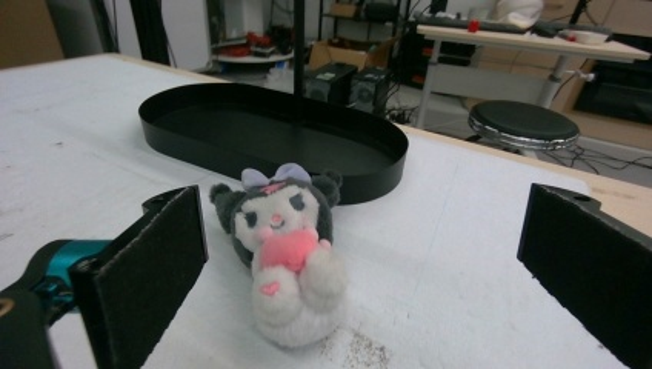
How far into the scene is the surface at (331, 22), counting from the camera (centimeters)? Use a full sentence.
The surface at (331, 22) lies at roughly 329.0 cm from the camera.

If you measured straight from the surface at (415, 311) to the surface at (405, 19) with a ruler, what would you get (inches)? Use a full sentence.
The direct distance between the surface at (415, 311) and the surface at (405, 19) works out to 121.5 in.

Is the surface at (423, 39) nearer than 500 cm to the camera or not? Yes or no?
Yes.

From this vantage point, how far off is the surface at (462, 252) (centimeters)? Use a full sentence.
The estimated depth of the surface at (462, 252) from the camera is 24.3 cm.

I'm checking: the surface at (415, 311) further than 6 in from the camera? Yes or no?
Yes.

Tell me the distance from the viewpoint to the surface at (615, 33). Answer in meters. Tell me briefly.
The surface at (615, 33) sits 1.786 m from the camera.

